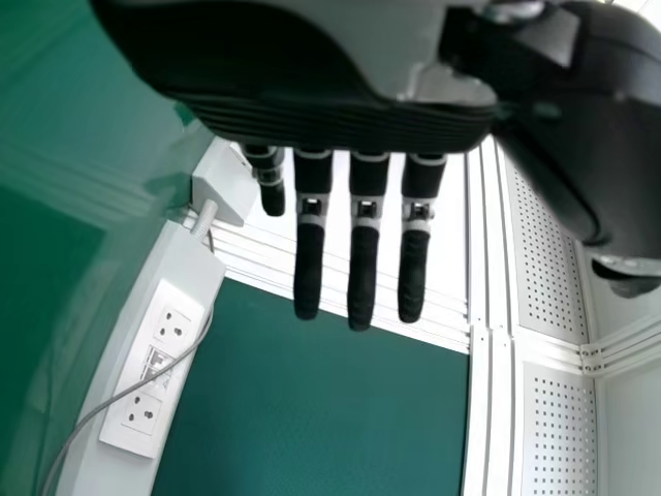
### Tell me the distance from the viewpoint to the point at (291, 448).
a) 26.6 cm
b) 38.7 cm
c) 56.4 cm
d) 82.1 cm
b

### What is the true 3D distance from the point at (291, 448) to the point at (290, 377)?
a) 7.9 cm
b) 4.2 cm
a

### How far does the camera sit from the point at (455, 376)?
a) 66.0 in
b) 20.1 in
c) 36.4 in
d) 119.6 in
b

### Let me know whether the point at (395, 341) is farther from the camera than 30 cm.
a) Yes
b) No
a

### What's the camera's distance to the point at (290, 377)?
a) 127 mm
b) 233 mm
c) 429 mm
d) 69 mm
c

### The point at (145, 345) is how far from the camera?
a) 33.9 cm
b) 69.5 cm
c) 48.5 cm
a

